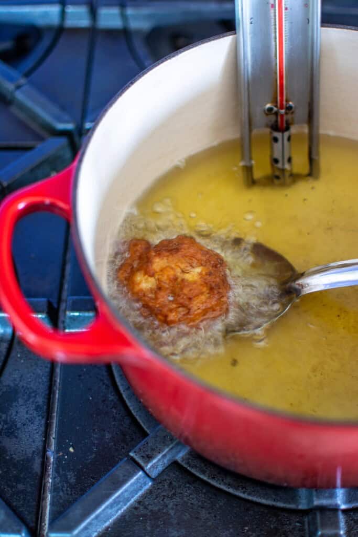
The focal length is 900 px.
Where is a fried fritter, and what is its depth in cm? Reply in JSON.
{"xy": [176, 280], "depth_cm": 47.1}
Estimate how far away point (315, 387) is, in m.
0.465
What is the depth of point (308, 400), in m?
0.461
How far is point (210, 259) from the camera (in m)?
0.487
